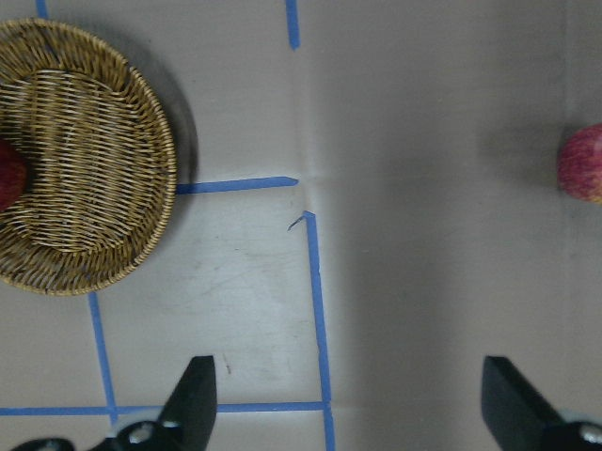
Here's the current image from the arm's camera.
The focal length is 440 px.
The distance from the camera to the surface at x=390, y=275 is 433 mm.
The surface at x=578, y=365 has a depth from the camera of 433 mm.
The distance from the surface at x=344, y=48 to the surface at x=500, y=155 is 177 mm.
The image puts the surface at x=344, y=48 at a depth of 403 mm.
